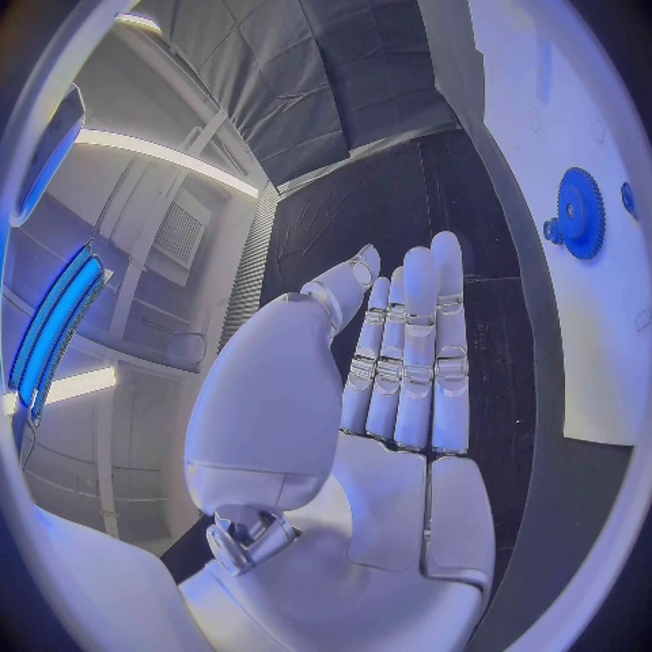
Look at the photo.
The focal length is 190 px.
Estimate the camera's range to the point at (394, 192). 82.9 cm
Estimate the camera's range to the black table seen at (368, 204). 89.6 cm
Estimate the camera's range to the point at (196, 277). 168.3 cm
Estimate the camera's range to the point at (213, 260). 173.7 cm
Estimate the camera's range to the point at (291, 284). 104.1 cm
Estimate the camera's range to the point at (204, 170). 117.9 cm
